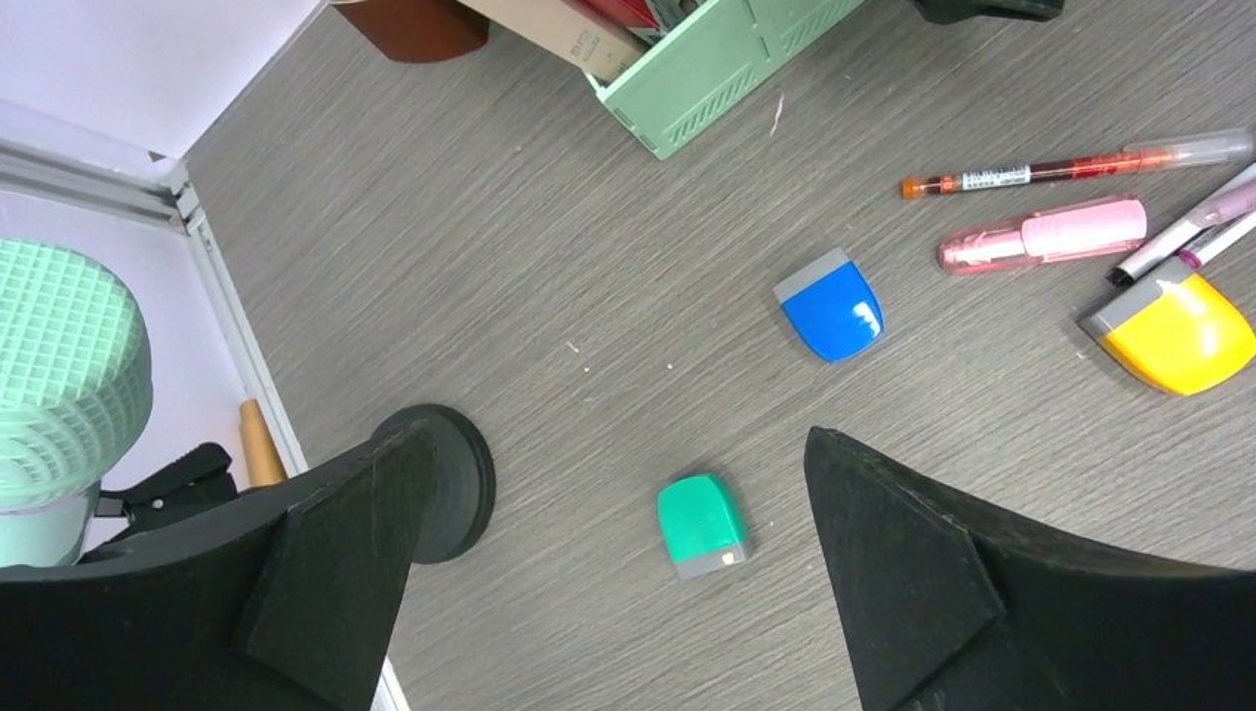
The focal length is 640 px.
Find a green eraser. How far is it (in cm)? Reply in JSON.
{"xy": [701, 525], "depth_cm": 35.2}
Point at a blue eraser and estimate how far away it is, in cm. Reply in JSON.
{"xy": [831, 305], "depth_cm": 33.3}
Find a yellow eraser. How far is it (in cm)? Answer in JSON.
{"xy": [1178, 329], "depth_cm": 27.6}
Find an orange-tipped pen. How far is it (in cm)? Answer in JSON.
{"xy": [1037, 174], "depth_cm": 31.2}
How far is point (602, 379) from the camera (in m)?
0.405
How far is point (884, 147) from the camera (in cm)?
34.8
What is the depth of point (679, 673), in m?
0.375
